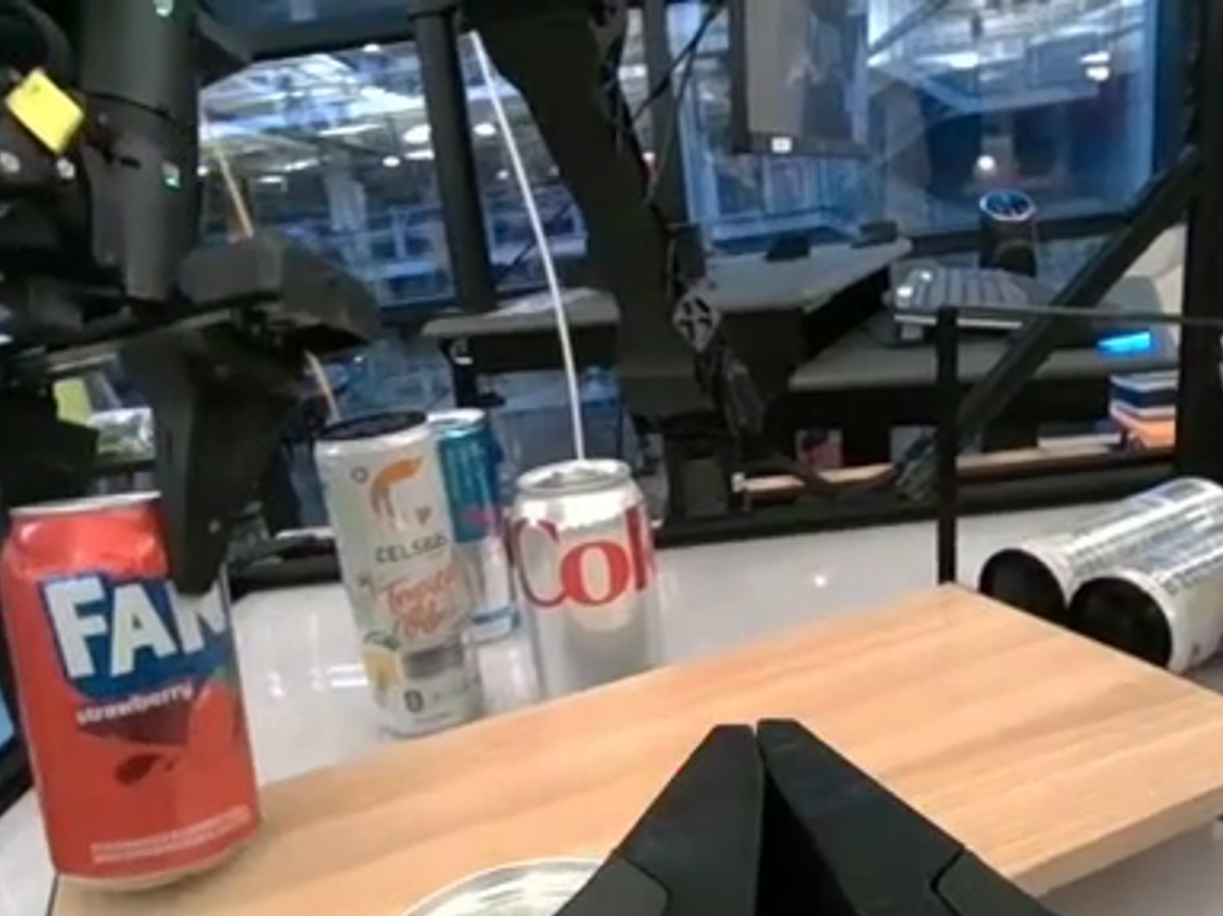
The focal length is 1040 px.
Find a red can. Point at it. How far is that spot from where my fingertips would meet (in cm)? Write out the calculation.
Where the fingertips would meet: pixel (744, 765), depth ≈ 11.0 cm
Red can: pixel (126, 678), depth ≈ 31.5 cm
Forward = object depth - fingertip depth = 31.5 - 11.0 = 20.5 cm
Right of the fingertips ≈ -17.0 cm
Down from the fingertips ≈ 1.0 cm
Distance = √(forward² + right² + down²) = √(20.5² + (-17.0)² + 1.0²) = 26.7 cm
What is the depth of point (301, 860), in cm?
35.0
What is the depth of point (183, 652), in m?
0.325
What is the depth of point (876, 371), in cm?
103.2
